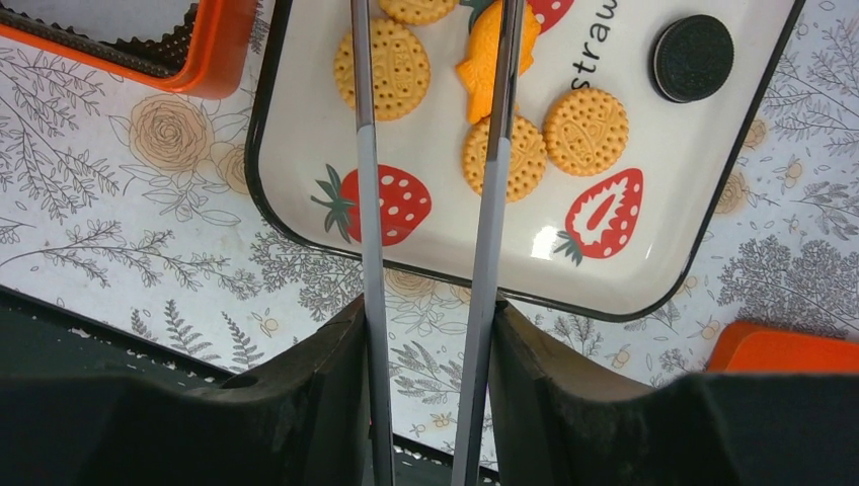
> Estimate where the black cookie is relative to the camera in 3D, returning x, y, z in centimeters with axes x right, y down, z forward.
(14.4, -11.0, 24.0)
